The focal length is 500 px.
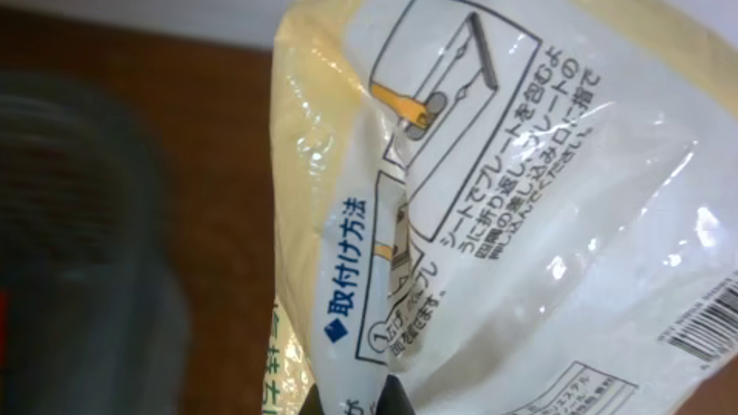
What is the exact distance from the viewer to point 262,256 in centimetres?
51.2

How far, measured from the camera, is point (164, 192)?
225 mm

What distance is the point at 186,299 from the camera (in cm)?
48.7

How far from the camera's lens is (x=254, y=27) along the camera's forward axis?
558 millimetres

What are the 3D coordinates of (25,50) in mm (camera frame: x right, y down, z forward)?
(-393, -179, 571)

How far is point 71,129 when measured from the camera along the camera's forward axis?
241mm

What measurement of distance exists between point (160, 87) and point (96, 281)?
9.28 inches

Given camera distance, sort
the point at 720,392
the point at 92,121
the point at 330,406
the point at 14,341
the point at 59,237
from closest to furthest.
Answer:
the point at 330,406 < the point at 92,121 < the point at 59,237 < the point at 14,341 < the point at 720,392

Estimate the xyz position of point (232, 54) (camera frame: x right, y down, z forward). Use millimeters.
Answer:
(-160, -179, 596)

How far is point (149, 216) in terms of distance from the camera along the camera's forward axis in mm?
220

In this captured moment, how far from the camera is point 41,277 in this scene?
44.8 centimetres

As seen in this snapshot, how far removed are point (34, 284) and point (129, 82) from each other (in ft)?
0.808

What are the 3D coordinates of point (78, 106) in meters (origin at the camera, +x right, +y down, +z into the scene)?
(-0.136, -0.047, 0.233)

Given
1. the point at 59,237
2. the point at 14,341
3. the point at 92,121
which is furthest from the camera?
the point at 14,341

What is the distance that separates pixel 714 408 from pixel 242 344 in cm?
47.8

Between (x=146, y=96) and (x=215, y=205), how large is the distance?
15.6cm

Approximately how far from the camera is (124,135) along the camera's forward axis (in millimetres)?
231

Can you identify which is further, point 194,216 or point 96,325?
point 194,216

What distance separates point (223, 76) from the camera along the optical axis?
23.01 inches

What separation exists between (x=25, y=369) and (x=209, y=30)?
390mm

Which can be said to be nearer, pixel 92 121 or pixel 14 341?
pixel 92 121

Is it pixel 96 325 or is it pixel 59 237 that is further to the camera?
pixel 96 325

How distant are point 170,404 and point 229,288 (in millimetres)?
119
